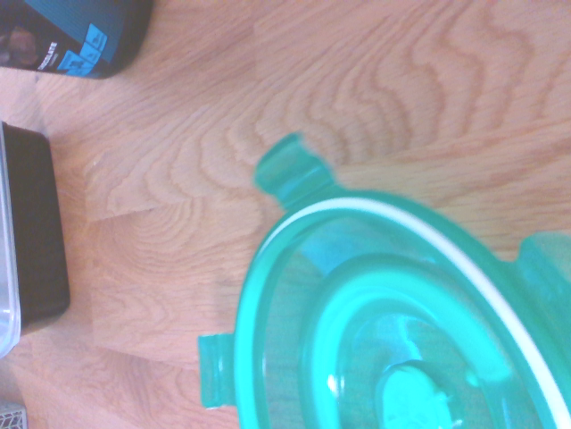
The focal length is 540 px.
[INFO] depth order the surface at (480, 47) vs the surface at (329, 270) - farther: surface at (329, 270)
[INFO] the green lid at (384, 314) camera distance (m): 0.198
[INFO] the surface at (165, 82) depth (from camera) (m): 0.324
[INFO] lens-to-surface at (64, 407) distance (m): 0.502
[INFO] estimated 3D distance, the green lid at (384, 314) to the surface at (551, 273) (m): 0.061
